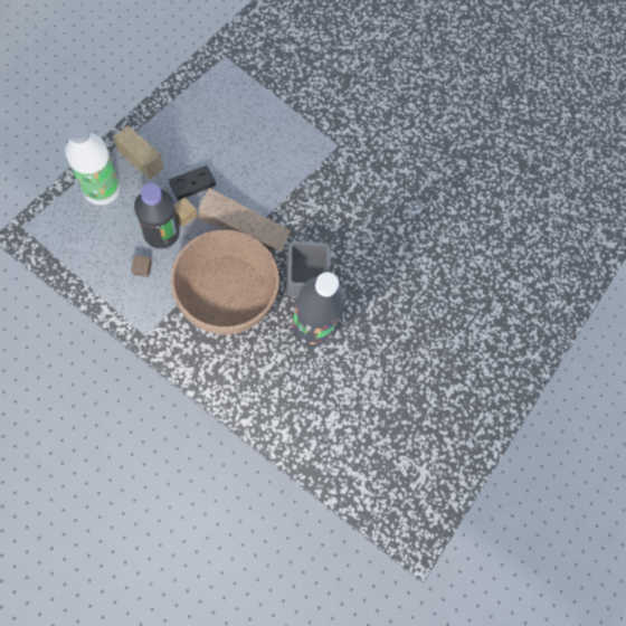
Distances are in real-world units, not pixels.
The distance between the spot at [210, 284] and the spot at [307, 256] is 17.7 cm.
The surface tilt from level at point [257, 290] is 0°.
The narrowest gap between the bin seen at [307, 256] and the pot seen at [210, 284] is 1.7 cm.
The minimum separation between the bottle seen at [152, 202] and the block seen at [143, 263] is 2.9 cm.
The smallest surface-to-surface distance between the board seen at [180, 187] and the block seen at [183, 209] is 1.4 cm.
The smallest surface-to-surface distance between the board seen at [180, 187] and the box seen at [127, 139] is 2.9 cm.
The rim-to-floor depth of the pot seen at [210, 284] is 6.3 cm.
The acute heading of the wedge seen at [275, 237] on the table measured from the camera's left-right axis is 20°.
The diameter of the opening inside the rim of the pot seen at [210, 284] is 16.2 cm.
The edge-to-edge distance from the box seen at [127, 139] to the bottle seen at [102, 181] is 4.0 cm.
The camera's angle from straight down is 20°.
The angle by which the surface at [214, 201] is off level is 15°.
